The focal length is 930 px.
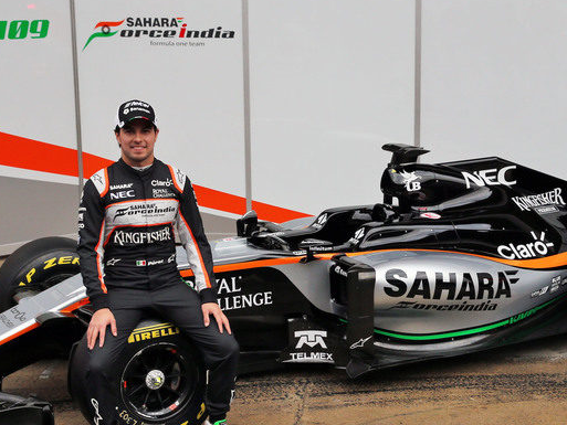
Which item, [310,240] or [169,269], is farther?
[310,240]

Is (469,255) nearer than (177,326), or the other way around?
(177,326)

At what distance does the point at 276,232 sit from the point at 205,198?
2817mm

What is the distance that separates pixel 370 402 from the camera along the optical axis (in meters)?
5.45

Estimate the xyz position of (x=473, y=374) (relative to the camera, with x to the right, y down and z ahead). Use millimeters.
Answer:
(1198, 1027, 5808)

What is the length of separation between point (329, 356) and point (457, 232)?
3.71ft

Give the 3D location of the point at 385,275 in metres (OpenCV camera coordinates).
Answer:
(0.61, 0.38, 5.57)

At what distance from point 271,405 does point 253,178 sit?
3665 mm

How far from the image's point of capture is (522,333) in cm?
598

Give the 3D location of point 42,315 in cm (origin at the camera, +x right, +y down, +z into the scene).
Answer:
(-124, 53, 501)

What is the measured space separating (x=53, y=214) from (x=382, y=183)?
12.8ft

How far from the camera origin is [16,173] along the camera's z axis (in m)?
8.73

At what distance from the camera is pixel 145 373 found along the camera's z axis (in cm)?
494

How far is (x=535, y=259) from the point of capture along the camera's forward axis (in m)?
6.04

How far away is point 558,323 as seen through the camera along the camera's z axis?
240 inches

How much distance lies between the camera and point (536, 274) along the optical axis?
600cm

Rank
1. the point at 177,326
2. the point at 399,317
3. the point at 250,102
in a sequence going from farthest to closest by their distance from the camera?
the point at 250,102 → the point at 399,317 → the point at 177,326

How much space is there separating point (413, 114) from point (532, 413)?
13.2ft

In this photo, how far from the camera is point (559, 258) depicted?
6111 mm

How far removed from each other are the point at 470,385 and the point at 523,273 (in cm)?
85

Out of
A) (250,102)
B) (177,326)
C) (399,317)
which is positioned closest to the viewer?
(177,326)

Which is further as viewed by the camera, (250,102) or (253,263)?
(250,102)

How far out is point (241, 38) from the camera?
28.1 feet
